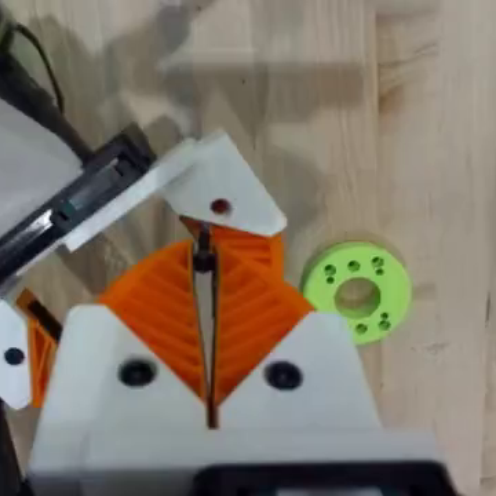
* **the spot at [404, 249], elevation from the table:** 0 millimeters
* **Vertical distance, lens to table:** 404 millimeters
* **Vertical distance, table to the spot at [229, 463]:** 340 millimeters
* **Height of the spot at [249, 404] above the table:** 322 millimeters
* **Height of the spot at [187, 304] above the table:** 281 millimeters
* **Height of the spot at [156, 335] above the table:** 294 millimeters
